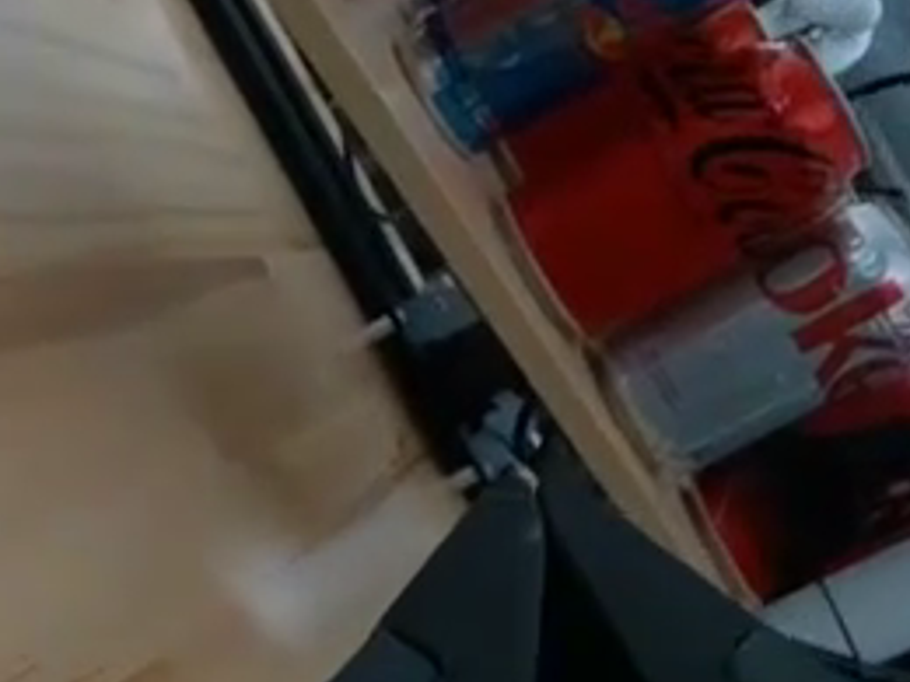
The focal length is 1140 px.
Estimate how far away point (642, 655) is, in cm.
7.0
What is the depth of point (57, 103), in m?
0.496
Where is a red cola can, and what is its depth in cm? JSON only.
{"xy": [897, 456], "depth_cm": 44.4}
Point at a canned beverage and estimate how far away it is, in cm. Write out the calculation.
Pixel: (726, 368)
Opposite edges: (743, 276), (818, 402)
Size in the image = √((818 − 743)² + (402 − 276)²) = 147 px
Actual size ≈ 5.6 cm
Depth = focal length × actual size ÷ size in the image = 1140 × 5.6 ÷ 147 = 43.4 cm
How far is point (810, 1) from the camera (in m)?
2.054
